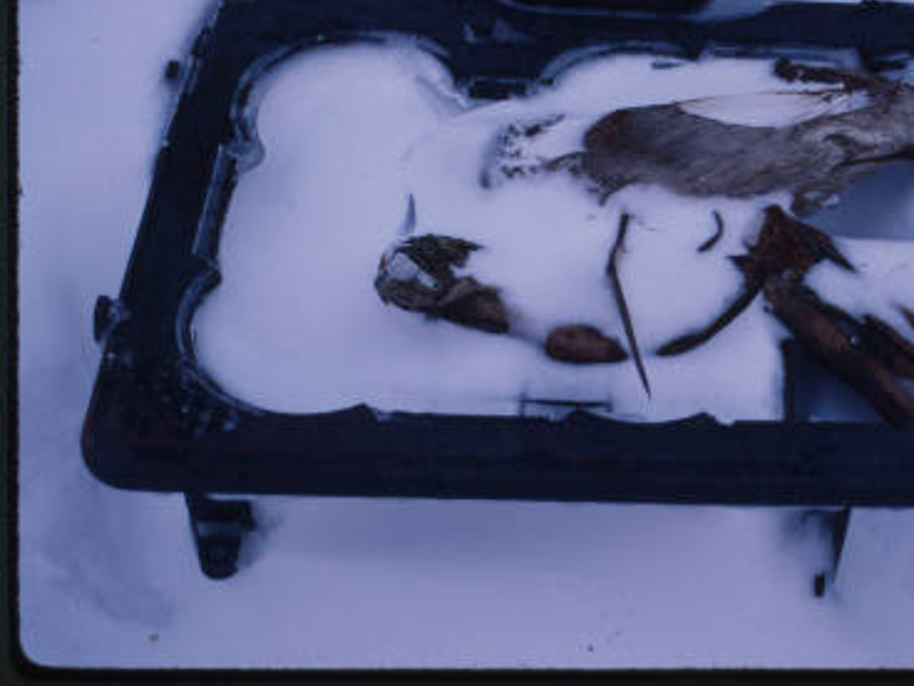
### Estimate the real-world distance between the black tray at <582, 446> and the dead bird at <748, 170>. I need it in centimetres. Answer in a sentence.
The black tray at <582, 446> and the dead bird at <748, 170> are 17.7 centimetres apart.

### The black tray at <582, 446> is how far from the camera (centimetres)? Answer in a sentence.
The estimated depth of the black tray at <582, 446> from the camera is 71.9 centimetres.

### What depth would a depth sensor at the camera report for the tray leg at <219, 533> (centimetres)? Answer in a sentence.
The photo places the tray leg at <219, 533> at a depth of 77.9 centimetres.

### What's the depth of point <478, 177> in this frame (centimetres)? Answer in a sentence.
The estimated depth of point <478, 177> from the camera is 82.2 centimetres.

